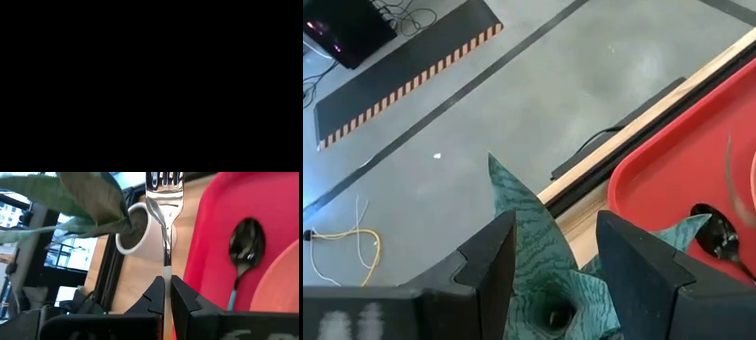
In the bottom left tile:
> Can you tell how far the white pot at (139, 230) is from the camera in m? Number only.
0.261
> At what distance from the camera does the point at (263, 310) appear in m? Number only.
0.162
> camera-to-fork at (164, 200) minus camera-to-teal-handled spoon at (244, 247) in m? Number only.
-0.088
